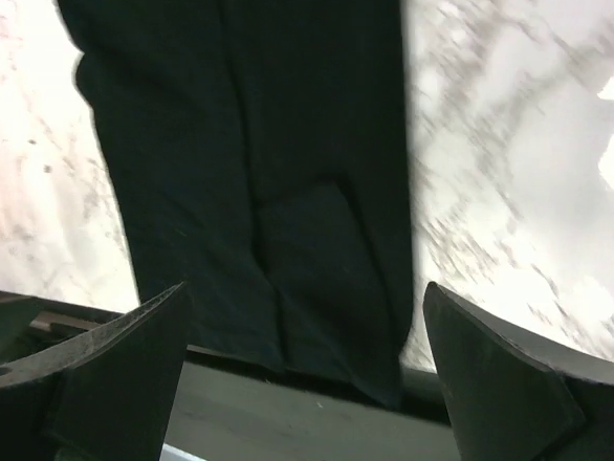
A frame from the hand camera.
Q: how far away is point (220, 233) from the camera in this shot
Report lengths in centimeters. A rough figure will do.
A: 27
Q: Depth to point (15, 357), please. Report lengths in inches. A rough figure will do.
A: 18
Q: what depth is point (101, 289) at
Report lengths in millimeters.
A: 385
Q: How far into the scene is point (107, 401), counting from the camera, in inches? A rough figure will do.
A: 3
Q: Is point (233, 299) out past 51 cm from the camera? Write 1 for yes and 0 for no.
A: 0
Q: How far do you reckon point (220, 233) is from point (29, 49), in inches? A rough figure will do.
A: 8
